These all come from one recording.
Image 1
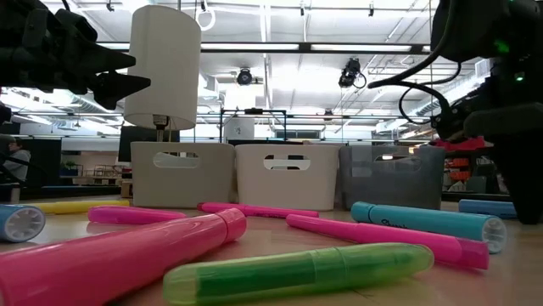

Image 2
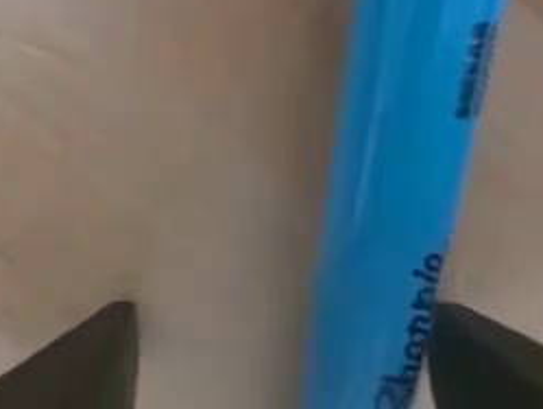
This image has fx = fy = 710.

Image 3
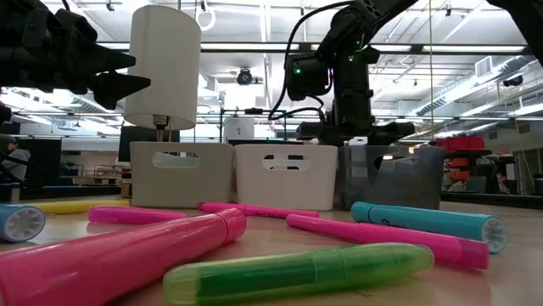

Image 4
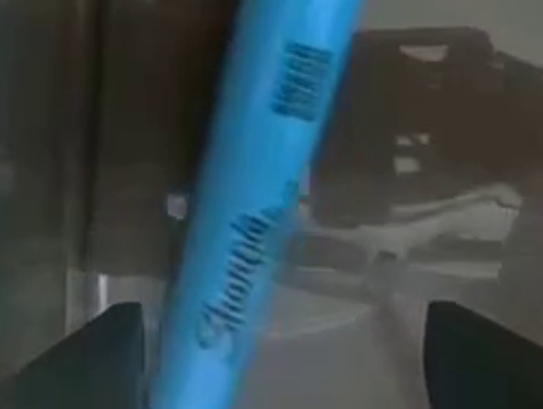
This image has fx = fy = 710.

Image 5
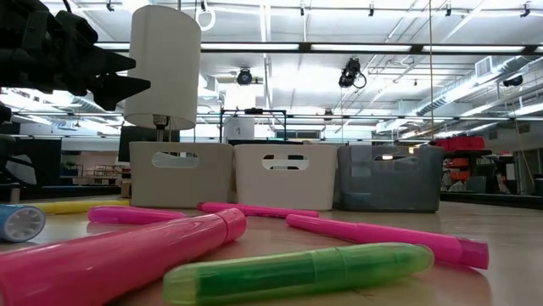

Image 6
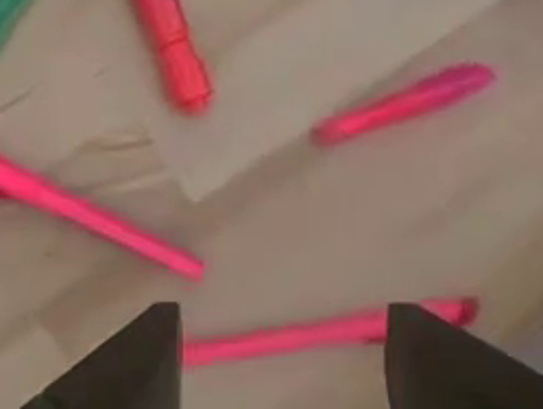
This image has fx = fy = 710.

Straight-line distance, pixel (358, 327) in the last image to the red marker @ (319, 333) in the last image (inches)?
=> 0.7 inches
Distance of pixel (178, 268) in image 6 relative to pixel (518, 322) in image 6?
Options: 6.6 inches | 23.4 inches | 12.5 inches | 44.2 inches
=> 6.6 inches
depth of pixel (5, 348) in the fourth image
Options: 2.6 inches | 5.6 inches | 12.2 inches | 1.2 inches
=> 5.6 inches
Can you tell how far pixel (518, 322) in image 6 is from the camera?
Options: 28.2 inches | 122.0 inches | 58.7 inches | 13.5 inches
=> 13.5 inches
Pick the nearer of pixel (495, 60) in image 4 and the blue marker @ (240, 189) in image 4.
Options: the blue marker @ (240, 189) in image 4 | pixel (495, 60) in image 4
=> the blue marker @ (240, 189) in image 4
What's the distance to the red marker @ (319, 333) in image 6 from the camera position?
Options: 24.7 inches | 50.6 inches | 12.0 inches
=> 12.0 inches
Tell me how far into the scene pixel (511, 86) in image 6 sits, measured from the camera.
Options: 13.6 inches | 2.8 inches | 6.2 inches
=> 13.6 inches
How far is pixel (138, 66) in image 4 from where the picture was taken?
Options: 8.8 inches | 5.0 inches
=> 5.0 inches
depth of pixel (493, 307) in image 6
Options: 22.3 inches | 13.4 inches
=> 13.4 inches
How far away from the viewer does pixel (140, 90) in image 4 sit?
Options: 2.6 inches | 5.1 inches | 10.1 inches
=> 5.1 inches
